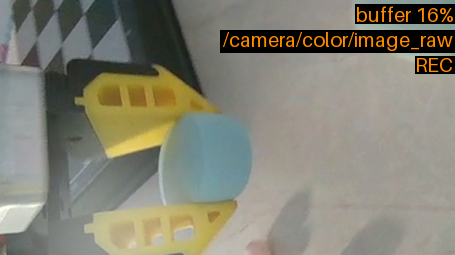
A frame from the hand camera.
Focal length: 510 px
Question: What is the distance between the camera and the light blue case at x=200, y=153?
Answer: 20.9 centimetres

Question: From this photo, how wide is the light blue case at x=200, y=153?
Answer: 4.0 centimetres

